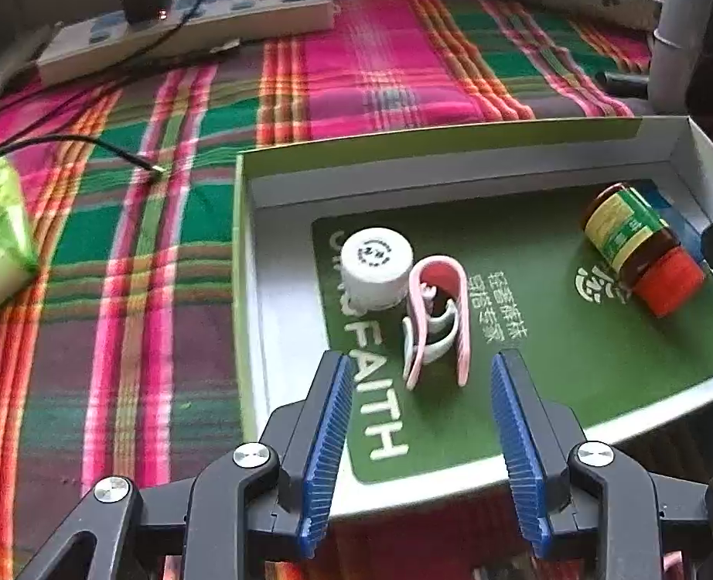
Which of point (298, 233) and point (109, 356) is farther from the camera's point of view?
point (298, 233)

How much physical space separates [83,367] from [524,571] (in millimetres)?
182

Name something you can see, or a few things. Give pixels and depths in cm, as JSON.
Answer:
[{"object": "white capped bottle", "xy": [376, 269], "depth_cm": 17.4}, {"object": "pink clip", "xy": [437, 323], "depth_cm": 16.8}, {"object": "tray", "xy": [665, 149], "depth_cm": 22.3}]

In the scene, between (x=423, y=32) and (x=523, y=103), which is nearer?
(x=523, y=103)

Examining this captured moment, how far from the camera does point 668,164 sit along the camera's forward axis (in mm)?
230

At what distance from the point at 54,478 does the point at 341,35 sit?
1.114 ft

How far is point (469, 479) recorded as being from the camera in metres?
0.148

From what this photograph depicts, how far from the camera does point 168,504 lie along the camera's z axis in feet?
0.247

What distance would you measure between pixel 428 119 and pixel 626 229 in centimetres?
13.0

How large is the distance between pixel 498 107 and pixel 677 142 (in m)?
0.111

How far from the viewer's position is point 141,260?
0.681ft

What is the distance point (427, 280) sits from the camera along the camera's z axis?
0.583ft

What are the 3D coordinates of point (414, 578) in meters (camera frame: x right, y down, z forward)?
(0.015, 0.093, 0.132)

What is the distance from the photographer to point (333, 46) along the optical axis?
1.039 feet

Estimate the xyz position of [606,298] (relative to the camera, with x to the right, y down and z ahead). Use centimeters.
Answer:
(10.6, 0.6, 18.4)

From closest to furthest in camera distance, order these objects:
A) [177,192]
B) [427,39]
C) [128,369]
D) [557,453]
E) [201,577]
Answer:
[201,577] → [557,453] → [128,369] → [177,192] → [427,39]

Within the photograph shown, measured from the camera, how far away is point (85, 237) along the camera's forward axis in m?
0.217

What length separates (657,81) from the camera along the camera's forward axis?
242mm
